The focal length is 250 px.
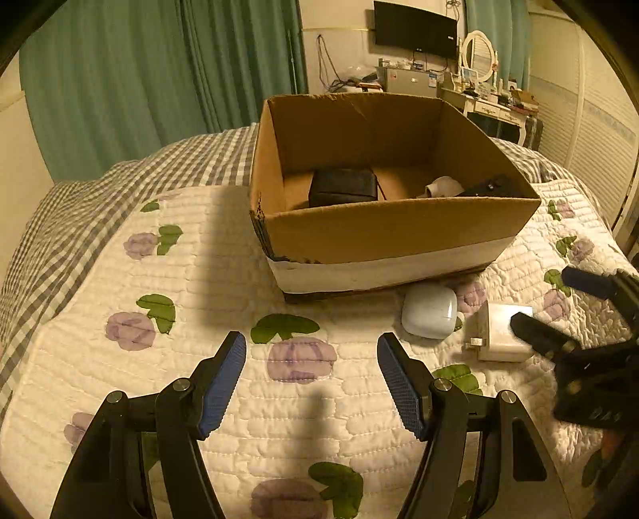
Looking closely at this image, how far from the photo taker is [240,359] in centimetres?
10.8

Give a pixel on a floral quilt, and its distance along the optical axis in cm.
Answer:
(200, 319), 18.7 cm

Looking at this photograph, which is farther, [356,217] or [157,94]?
[157,94]

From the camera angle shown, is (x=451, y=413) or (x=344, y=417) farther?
(x=344, y=417)

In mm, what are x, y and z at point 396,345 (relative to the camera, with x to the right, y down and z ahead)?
(38, 32, 100)

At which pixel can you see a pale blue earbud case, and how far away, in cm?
(429,310), 18.5 cm

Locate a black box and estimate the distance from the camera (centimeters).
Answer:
(344, 187), 22.3 centimeters

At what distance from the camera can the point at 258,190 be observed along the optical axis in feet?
0.425

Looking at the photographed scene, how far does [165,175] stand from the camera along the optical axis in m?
0.316

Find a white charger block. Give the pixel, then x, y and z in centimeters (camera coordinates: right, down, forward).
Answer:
[501, 331], at (15.5, 4.7, 14.8)

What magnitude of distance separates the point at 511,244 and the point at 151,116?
1.662 m

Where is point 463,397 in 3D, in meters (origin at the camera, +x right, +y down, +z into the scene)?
(0.052, 0.042, 0.063)

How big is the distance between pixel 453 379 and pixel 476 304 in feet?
0.252

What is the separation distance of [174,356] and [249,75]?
2.211 meters

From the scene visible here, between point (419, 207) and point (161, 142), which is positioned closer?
point (419, 207)

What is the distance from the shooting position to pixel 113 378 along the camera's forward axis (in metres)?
0.129

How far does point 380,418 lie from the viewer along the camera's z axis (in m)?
0.143

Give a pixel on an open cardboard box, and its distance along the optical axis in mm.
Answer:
[391,232], 134 mm

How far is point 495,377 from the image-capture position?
0.486 ft

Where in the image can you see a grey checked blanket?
(80, 200)

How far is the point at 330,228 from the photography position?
0.417 ft

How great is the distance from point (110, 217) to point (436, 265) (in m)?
0.375

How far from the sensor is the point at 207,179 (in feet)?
0.984
